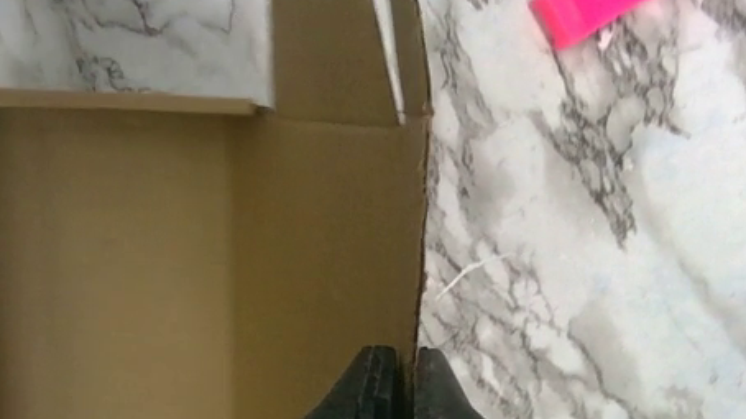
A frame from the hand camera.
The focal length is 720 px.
In a top-bottom mirrored copy of this photo, which side shows the box at pixel (178, 235), right or left?
=> Left
Would the box at pixel (178, 235) be cut away before the middle if you cropped the photo bit by bit from its left side?
=> Yes
